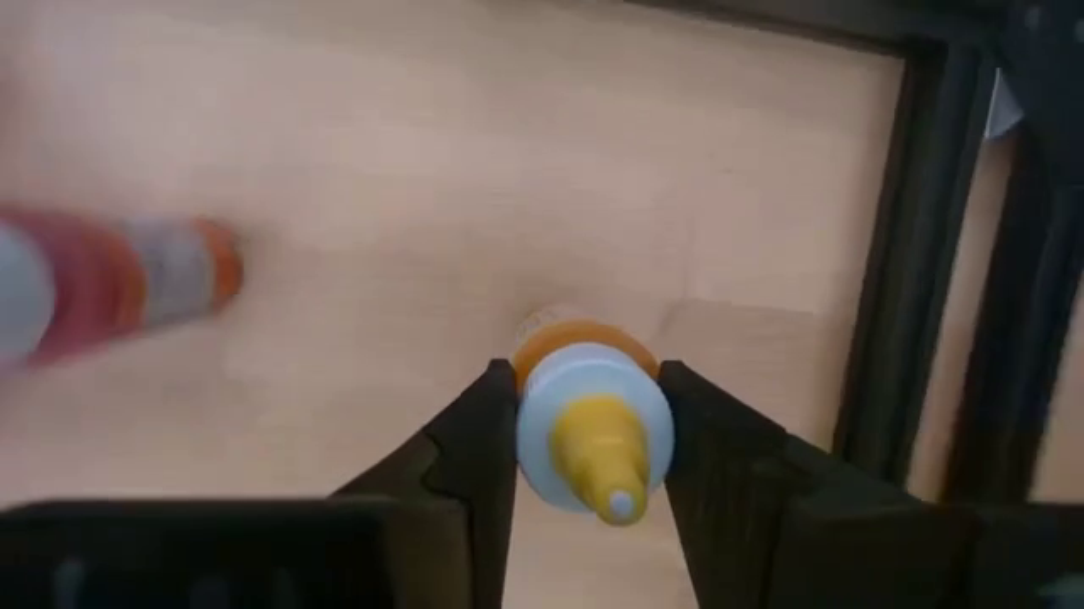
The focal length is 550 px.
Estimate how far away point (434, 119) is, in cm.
18.8
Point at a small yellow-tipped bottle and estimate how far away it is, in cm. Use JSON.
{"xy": [597, 423], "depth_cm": 8.1}
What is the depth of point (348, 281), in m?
0.19
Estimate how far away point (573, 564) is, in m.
0.21
